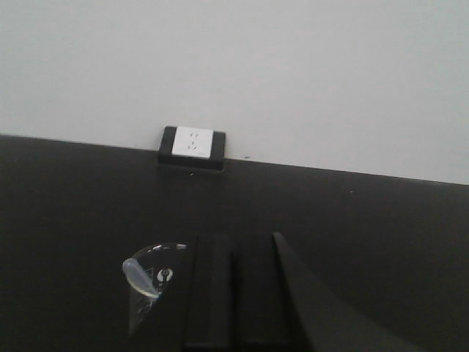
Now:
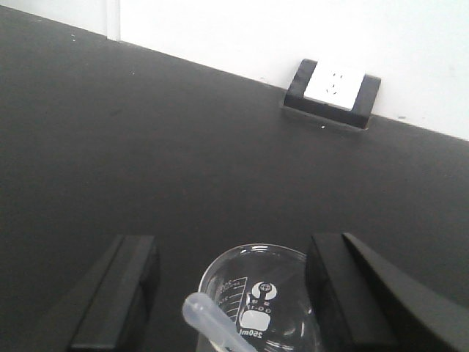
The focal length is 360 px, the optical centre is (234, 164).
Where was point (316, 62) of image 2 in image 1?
[176, 127]
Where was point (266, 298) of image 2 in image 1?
[166, 280]
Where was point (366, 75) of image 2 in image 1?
[214, 132]
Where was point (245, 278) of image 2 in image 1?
[152, 268]
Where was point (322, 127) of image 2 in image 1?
[191, 174]
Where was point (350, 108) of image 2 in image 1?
[208, 157]
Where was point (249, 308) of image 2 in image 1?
[158, 289]
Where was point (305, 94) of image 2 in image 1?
[173, 152]
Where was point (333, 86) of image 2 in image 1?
[192, 143]
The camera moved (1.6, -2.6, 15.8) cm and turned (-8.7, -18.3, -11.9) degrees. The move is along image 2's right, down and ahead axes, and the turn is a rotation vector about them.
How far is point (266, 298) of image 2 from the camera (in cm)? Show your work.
Same point in image 1: (166, 280)
Lens distortion: small
Without the rotation = (166, 280) rotated by (8.7, 18.3, 11.9) degrees = (266, 217)
Parallax in y = 217 − 298 = -81 px
Pixels from centre = 217 − 164 = 53 px
Depth = (focal length × move down − pixels from centre × move ahead) / parallax = (360 × (-2.6) − 53 × 15.8) / (-81) = (-936 − 837.4) / (-81) = -1773.4 / (-81) = 21.9 cm
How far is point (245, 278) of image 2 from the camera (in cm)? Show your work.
Same point in image 1: (152, 268)
Lens distortion: small
Without the rotation = (152, 268) rotated by (8.7, 18.3, 11.9) degrees = (255, 202)
Parallax in y = 202 − 278 = -76 px
Pixels from centre = 202 − 164 = 38 px
Depth = (focal length × move down − pixels from centre × move ahead) / parallax = (360 × (-2.6) − 38 × 15.8) / (-76) = (-936 − 600.4) / (-76) = -1536.4 / (-76) = 20.2 cm
